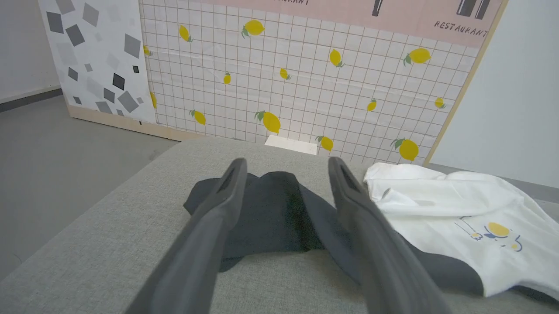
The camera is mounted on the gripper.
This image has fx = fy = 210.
What is the depth value of the panel at (306,87)?

Approx. 86.4 cm.

What is the depth value of the spot at (76,120)?

Approx. 118.9 cm.

What is the depth value of the spot at (103,267)?

Approx. 19.9 cm.

What is the depth value of the spot at (295,244)?

Approx. 23.4 cm.

What is the depth value of the spot at (268,295)?

Approx. 19.2 cm.

What is the depth value of the spot at (268,77)?

Approx. 87.4 cm.

What depth would a depth sensor at the camera report for the spot at (473,268)?

Approx. 21.2 cm.

